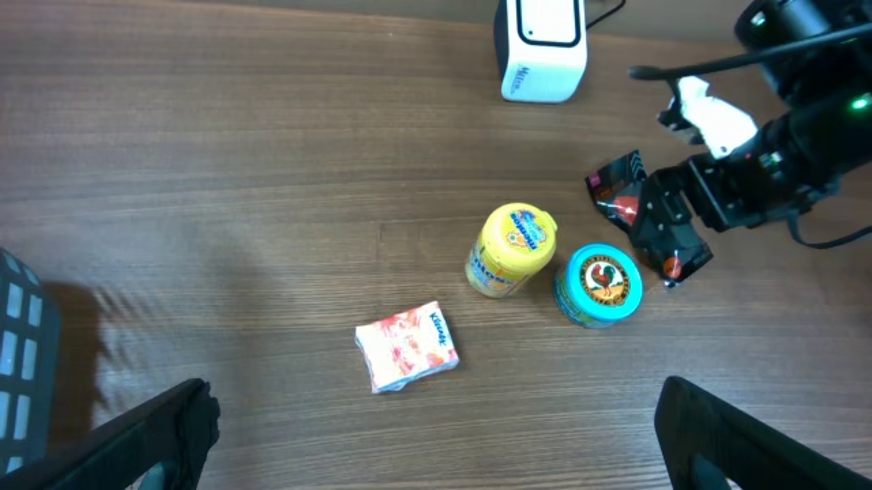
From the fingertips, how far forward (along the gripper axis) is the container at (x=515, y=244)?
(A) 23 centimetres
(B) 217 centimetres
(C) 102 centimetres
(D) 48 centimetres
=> (A) 23 centimetres
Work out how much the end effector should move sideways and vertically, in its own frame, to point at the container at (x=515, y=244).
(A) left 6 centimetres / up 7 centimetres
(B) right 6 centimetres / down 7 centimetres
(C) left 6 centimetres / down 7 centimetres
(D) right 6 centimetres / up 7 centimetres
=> (B) right 6 centimetres / down 7 centimetres
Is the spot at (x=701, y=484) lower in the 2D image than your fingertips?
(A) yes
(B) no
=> (A) yes
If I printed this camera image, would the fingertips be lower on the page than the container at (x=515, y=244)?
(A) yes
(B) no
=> (A) yes
